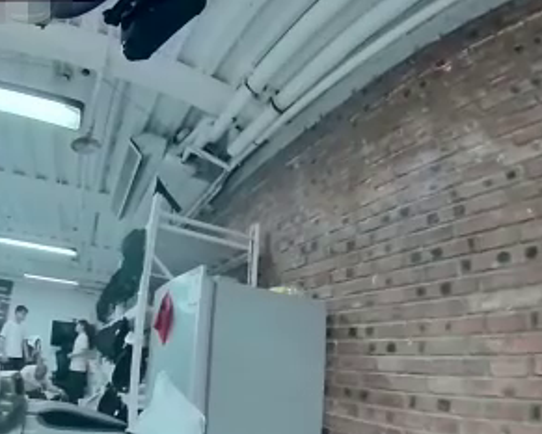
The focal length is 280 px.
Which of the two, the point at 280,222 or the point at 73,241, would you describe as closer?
the point at 280,222

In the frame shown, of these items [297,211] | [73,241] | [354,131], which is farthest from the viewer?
[73,241]

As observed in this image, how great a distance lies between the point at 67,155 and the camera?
2330 mm

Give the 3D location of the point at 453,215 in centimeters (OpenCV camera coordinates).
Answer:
(57.9, -3.3, 83.9)

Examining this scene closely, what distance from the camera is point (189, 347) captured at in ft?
2.26

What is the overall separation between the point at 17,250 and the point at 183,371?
14.988 ft

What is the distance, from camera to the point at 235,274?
174.7 centimetres

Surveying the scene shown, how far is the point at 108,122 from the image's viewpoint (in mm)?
2035

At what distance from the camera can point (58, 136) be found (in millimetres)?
2113

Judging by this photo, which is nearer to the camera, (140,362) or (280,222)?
(140,362)

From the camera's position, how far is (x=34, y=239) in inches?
141.50

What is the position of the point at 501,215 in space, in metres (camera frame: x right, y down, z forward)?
(0.665, -0.046, 0.715)

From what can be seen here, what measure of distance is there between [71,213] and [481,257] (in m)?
4.08

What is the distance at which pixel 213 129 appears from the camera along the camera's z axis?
165.4cm

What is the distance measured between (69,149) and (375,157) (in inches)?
98.02

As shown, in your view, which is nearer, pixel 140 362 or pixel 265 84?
pixel 140 362

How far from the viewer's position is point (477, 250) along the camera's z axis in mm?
738

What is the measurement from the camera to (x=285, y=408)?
0.77 metres

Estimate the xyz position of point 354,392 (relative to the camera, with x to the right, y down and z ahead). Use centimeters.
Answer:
(32.0, 61.6, 86.4)

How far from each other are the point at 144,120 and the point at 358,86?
152.1 cm

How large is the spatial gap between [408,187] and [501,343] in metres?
0.61

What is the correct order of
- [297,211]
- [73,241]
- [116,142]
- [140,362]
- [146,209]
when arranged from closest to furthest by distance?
1. [140,362]
2. [297,211]
3. [116,142]
4. [146,209]
5. [73,241]

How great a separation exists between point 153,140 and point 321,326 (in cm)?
181.1
